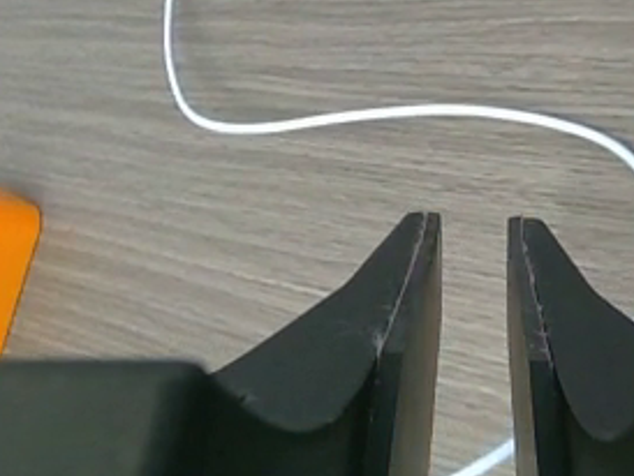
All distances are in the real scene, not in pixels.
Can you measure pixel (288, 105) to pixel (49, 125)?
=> 15.6cm
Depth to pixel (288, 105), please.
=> 33.3cm
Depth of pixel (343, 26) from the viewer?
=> 31.7cm
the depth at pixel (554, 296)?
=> 10.2cm
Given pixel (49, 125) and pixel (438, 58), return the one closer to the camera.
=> pixel (438, 58)
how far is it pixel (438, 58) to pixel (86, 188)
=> 19.0cm
